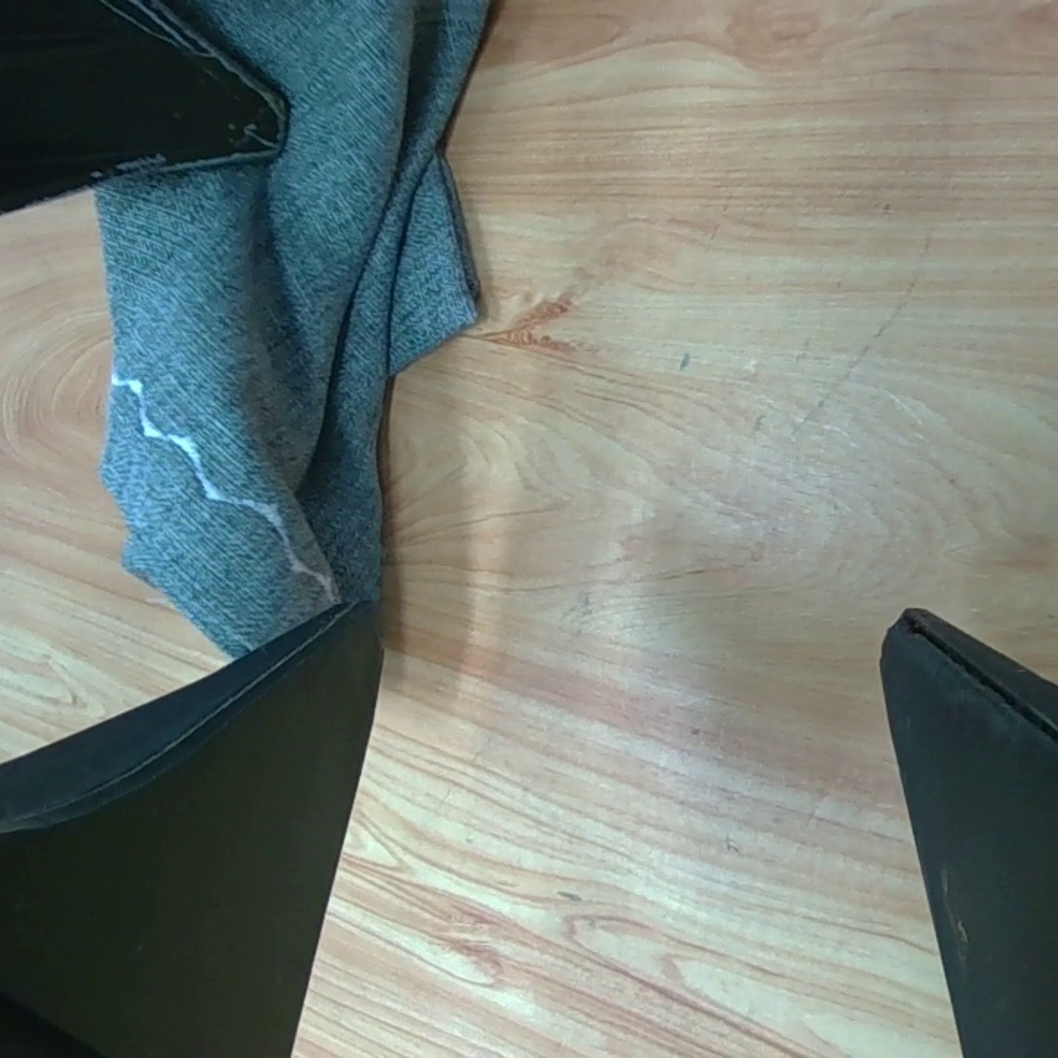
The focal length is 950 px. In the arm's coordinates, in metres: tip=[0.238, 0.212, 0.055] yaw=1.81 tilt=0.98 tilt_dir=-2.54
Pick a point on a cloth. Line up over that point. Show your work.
Cloth: at (291, 281)
Going straight down, the gripper lands at: (728, 613)
Error right in the picture ≈ -0.091 m
Error up in the picture ≈ 0.072 m
Picture right, in the arm's axes = (cos(yaw), sin(yaw)) = (cos(1.81), sin(1.81)) = (-0.237, 0.972)
Picture up, in the arm's axes = (-sin(yaw), cos(yaw)) = (-0.972, -0.237)
Move = error right · picture right + error up · picture up = -0.091 · (-0.237, 0.972) + 0.072 · (-0.972, -0.237) = (-0.048, -0.106) m
New position = tip + move = (0.238, 0.212) + (-0.048, -0.106) = (0.190, 0.106) m
Length of the move = √((-0.048)² + (-0.106)²) = 0.116 m
Already lined up (within 0.02 m)? 0.116 ≥ 0.02, so no
